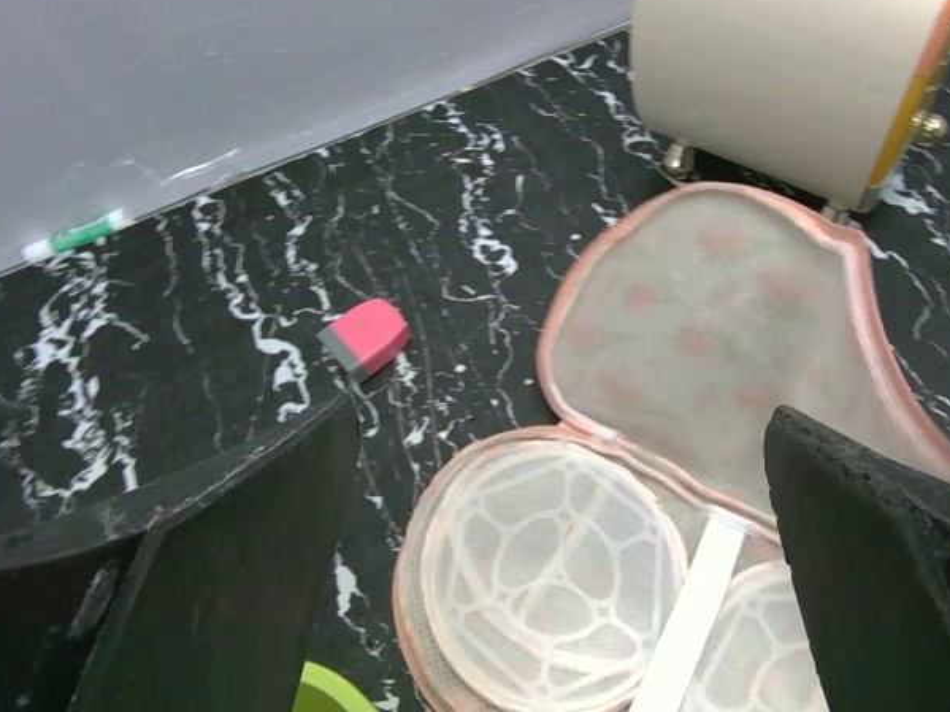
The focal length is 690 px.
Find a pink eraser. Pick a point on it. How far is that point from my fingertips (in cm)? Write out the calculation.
Where the fingertips would meet: at (557, 424), depth ≈ 14.9 cm
Pink eraser: at (365, 336), depth ≈ 46.2 cm
Forward = object depth - fingertip depth = 46.2 - 14.9 = 31.3 cm
Right of the fingertips ≈ -13.3 cm
Down from the fingertips ≈ -1.9 cm
Distance = sqrt(forward^2 + right^2 + down^2) = sqrt(31.3^2 + (-13.3)^2 + (-1.9)^2) = 34.1 cm
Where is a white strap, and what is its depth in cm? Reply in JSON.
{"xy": [693, 614], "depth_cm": 36.9}
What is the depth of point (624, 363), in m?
0.418
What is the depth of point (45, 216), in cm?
54.2
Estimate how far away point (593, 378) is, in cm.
43.0
